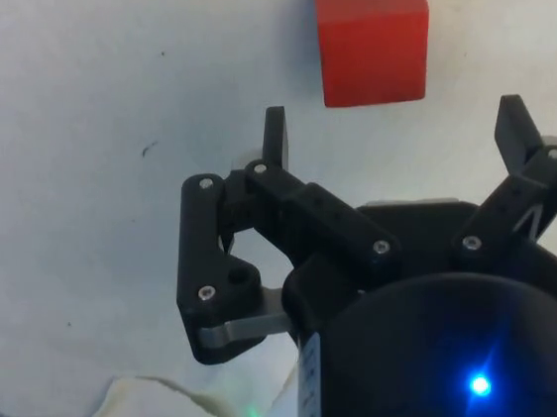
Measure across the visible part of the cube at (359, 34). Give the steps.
Physical span ≈ 4.8 cm
Edge pixels: (319, 38), (428, 28)
Span in pixels = √((428 − 319)² + (38 − 28)²) = 109 px
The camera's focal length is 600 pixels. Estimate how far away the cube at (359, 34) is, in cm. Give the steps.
Distance = focal length × physical span ÷ span in pixels = 600 × 4.8 ÷ 109 = 26.4 cm
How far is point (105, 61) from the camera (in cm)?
33.1
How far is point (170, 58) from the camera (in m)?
0.330
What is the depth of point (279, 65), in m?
0.335
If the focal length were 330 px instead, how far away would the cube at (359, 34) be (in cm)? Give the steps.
Distance = focal length × physical span ÷ span in pixels = 330 × 4.8 ÷ 109 = 14.5 cm
